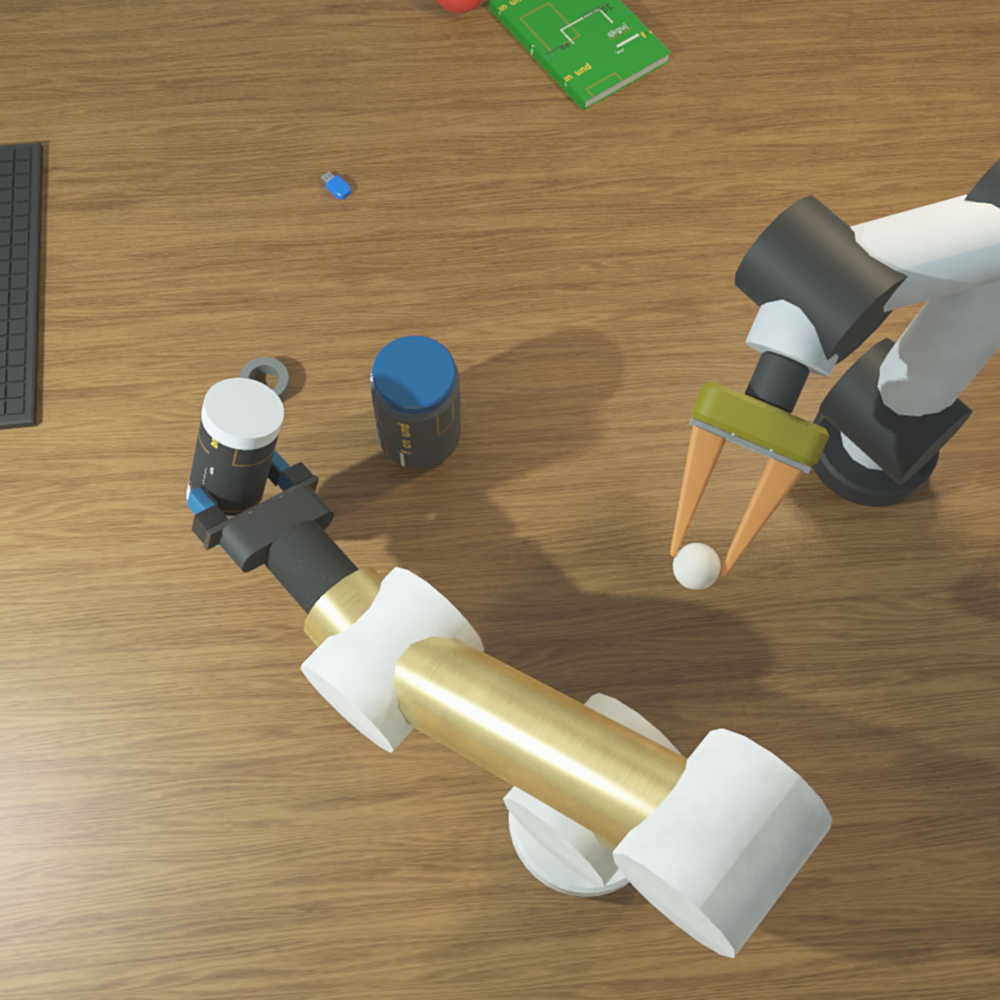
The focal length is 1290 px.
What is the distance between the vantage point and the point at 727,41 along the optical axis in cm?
156.4

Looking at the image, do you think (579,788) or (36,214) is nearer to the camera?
(579,788)

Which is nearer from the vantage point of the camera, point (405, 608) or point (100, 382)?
point (405, 608)

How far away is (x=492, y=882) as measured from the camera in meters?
1.165

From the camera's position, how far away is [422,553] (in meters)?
1.291

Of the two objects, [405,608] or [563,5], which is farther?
[563,5]

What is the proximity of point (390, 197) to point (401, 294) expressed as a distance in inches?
5.10

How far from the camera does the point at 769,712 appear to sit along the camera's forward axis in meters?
1.233

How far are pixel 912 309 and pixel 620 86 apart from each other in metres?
0.433

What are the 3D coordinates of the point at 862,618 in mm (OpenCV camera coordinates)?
(357, 117, 1273)

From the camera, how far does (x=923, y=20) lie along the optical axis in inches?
62.34

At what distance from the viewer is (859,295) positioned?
102.5 cm

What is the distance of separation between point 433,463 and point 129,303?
386mm

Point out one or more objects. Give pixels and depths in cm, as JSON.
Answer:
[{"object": "bottle", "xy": [236, 443], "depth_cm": 107.8}, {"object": "book", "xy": [584, 43], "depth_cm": 153.9}]

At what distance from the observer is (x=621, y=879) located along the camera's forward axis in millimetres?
1135

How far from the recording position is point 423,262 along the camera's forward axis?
56.25 inches

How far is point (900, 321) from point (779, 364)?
0.407 m

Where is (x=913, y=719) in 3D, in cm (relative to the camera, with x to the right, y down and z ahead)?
(39.4, 20.9, 123.3)
